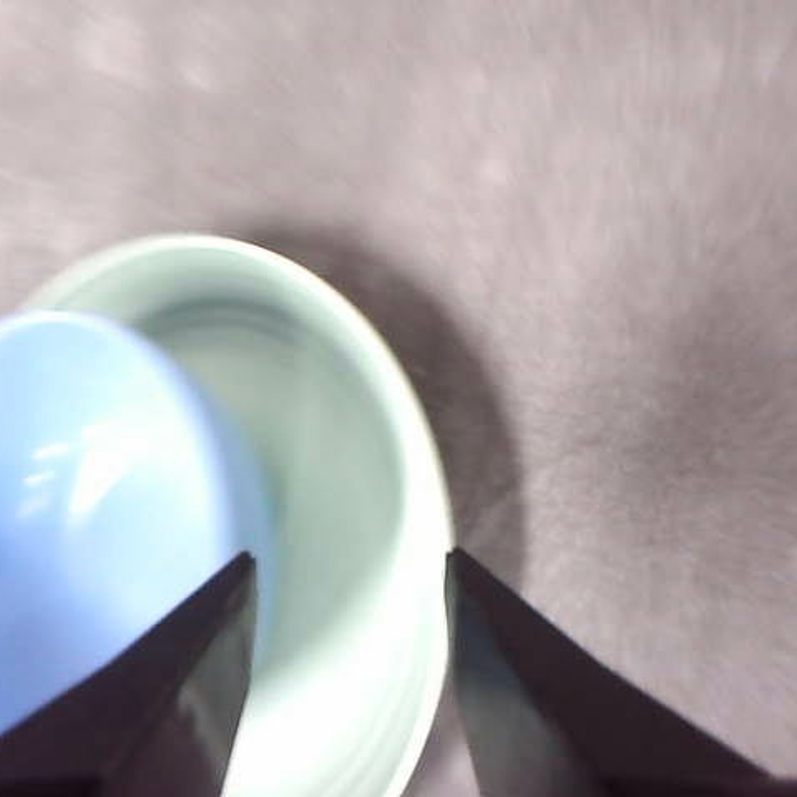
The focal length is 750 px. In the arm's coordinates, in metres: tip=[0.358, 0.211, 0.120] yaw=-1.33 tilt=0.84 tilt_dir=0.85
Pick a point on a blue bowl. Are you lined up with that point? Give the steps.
Blue bowl: at (62, 485)
Spot straight below the gripper: (529, 593)
Gap right in the image ≈ -0.143 m
Gap up in the image ≈ 0.034 m
Image right, in the arm's axes = (cos(yaw), sin(yaw)) = (cos(-1.33), sin(-1.33)) = (0.238, -0.971)
Image up, in the arm's axes = (-sin(yaw), cos(yaw)) = (0.971, 0.238)
Move = gap right · image right + gap up · image up = -0.143 · (0.238, -0.971) + 0.034 · (0.971, 0.238) = (-0.001, 0.147) m
Target = tip + move = (0.358, 0.211) + (-0.001, 0.147) = (0.357, 0.358) m
Length of the move = √((-0.001)² + 0.147²) = 0.147 m
Lined up (within 0.02 m)? 0.147 ≥ 0.02, so no
